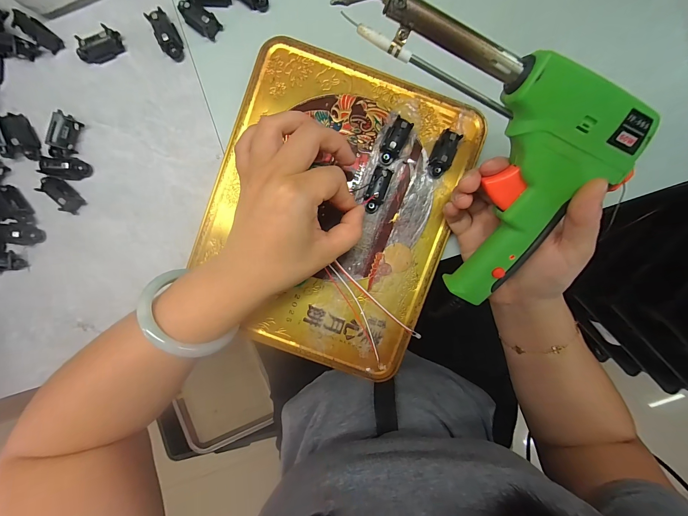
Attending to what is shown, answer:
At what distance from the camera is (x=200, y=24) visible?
0.24m

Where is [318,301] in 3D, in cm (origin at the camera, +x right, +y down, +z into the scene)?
(-2.1, 3.6, 24.5)

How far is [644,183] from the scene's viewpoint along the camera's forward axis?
1.086 ft

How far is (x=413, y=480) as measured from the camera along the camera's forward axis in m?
0.23

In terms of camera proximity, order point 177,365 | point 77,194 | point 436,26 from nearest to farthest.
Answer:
point 436,26 < point 177,365 < point 77,194

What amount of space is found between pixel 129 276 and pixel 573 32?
48.0 centimetres

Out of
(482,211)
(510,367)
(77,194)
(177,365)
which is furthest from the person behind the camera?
(510,367)

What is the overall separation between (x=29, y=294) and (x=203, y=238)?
169mm

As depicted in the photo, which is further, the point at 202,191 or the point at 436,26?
the point at 202,191

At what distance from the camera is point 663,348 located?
509 millimetres

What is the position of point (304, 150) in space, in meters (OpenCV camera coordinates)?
(-0.024, -0.065, 0.179)

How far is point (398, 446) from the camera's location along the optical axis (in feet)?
0.85

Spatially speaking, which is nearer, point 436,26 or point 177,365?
point 436,26

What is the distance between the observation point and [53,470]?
0.20 m

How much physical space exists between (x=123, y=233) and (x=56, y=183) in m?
0.07

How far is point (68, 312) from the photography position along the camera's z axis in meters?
0.26

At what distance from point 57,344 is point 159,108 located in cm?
22.5

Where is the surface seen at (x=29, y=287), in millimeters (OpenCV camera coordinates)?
(-276, 26, 260)

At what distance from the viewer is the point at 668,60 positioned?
0.858 feet

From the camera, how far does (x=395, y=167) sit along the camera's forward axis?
0.24m

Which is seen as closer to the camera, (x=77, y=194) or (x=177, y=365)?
(x=177, y=365)

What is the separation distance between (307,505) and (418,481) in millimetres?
85

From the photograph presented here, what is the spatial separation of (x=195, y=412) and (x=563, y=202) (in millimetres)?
930
